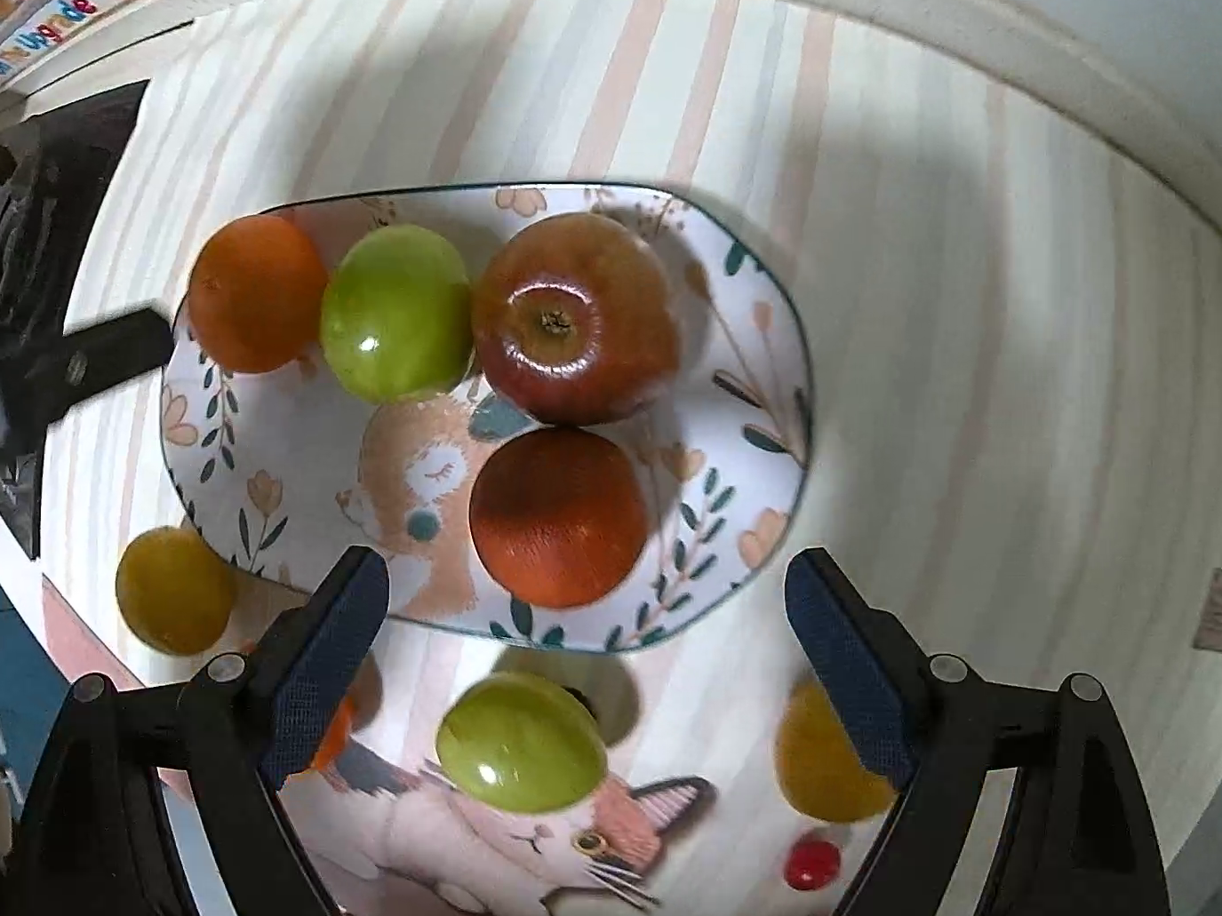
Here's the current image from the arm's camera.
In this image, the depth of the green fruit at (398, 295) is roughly 15.9cm.
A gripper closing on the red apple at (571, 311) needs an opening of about 5.4cm.
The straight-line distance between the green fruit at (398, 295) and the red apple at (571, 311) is 5.7cm.
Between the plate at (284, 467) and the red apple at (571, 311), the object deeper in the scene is the plate.
